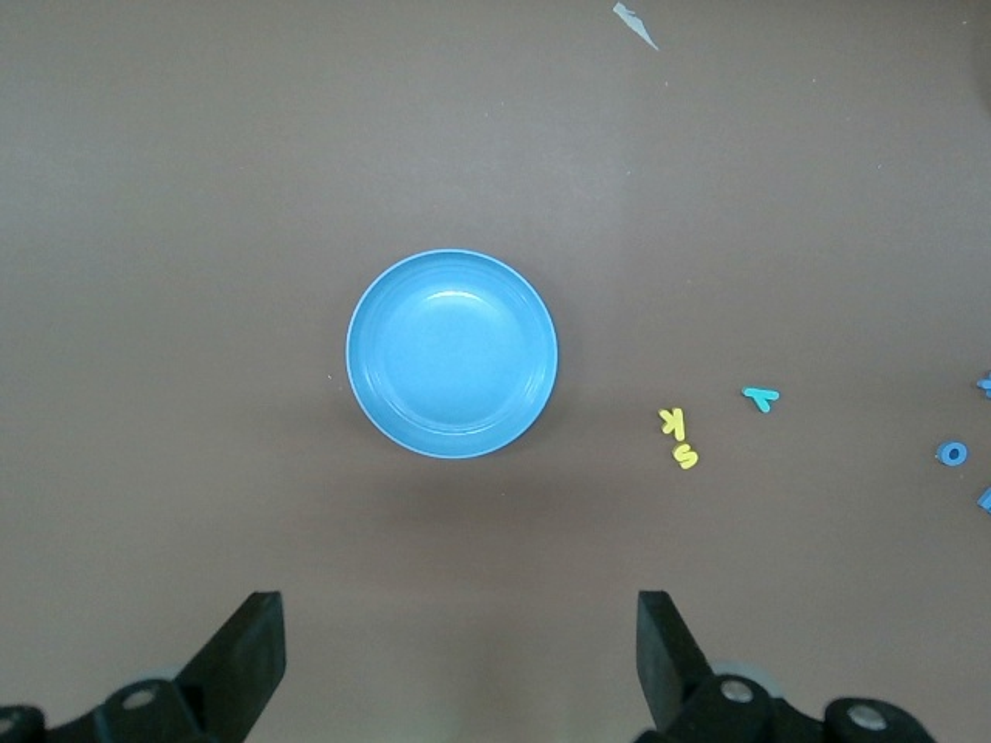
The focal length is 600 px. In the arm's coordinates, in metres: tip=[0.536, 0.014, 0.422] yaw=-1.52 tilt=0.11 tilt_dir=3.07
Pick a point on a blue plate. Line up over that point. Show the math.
Blue plate: at (452, 341)
Going straight down, the gripper lands at: (495, 355)
Gap right in the image ≈ -0.040 m
Gap up in the image ≈ 0.014 m
Image right, in the arm's axes = (cos(yaw), sin(yaw)) = (cos(-1.52), sin(-1.52)) = (0.051, -0.999)
Image up, in the arm's axes = (-sin(yaw), cos(yaw)) = (0.999, 0.051)
Move = gap right · image right + gap up · image up = -0.040 · (0.051, -0.999) + 0.014 · (0.999, 0.051) = (0.012, 0.041) m
Target = tip + move = (0.536, 0.014) + (0.012, 0.041) = (0.548, 0.055) m
Distance to move = √(0.012² + 0.041²) = 0.043 m
Already lined up (within 0.02 m)? 0.043 ≥ 0.02, so no
